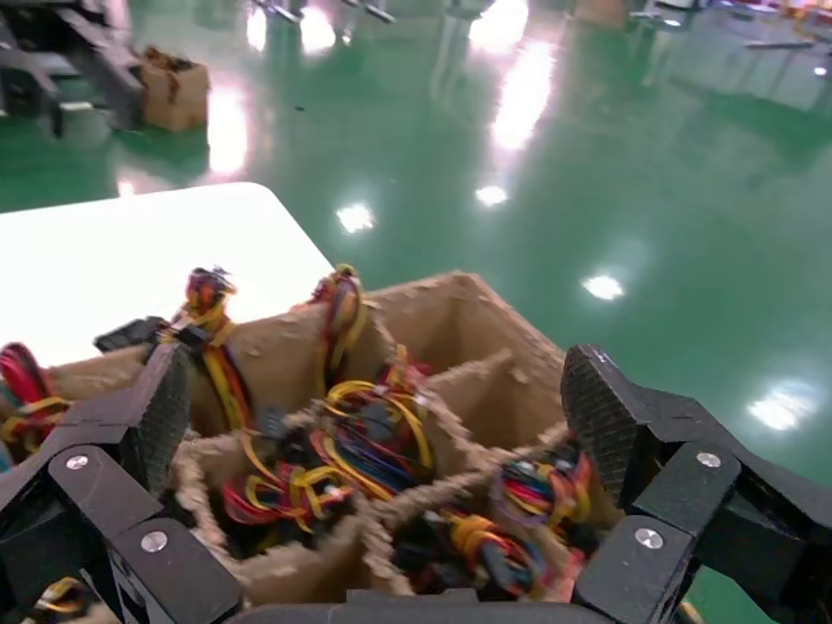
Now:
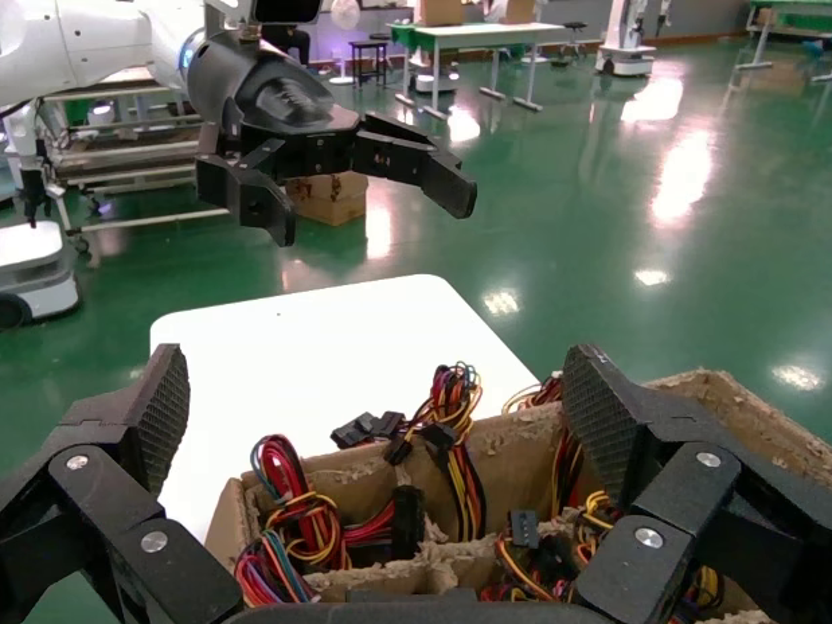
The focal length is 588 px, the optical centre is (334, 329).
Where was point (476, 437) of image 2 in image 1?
[239, 339]
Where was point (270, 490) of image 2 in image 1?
[12, 399]
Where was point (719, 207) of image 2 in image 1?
[546, 131]
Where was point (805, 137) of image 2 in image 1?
[623, 70]
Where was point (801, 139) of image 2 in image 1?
[620, 71]
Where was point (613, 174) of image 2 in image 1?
[460, 93]
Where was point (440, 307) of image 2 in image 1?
[258, 216]
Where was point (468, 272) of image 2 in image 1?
[317, 186]
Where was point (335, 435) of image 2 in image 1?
[99, 342]
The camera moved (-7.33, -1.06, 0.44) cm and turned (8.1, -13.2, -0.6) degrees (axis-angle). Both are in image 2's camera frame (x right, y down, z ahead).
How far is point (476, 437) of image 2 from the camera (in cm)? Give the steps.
Same point in image 1: (239, 339)
Lens distortion: small
Corrected for the turn = (239, 339) rotated by (-8.1, 13.2, 0.6) degrees = (375, 422)
Shift in x = 375 - 476 = -101 px
Pixels from centre = 375 - 334 = 41 px
Depth = (focal length * move right - pixels from centre * move ahead) / shift = (588 * (-7.33) - 41 * 0.44) / (-101) = (-4310.04 - 18.04) / (-101) = -4328.08 / (-101) = 42.9 cm
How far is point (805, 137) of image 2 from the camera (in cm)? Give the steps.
Same point in image 1: (623, 70)
Lens distortion: small
Corrected for the turn = (623, 70) rotated by (-8.1, 13.2, 0.6) degrees = (796, 137)
Shift in x = 796 - 805 = -9 px, too small to triangulate
Estimated depth: about 360.2 cm
